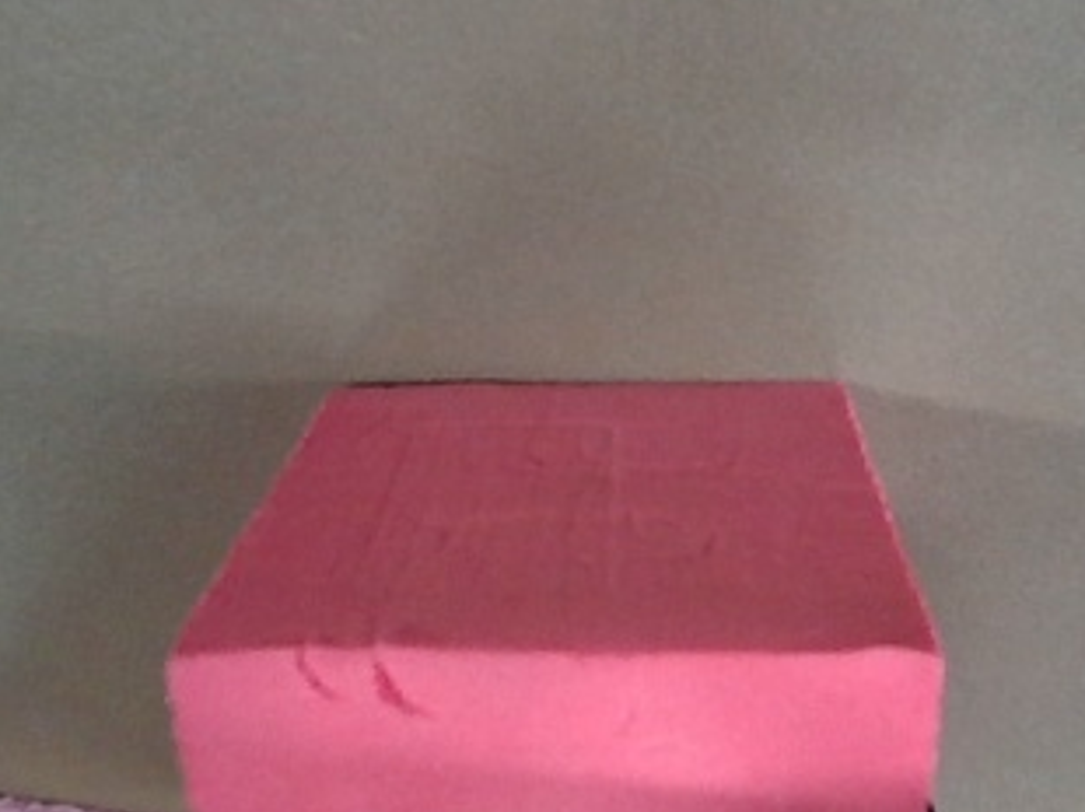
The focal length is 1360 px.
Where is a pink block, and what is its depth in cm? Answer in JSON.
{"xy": [554, 673], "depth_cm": 10.6}
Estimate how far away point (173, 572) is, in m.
0.17
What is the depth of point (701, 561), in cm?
12.1
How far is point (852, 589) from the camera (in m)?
0.12
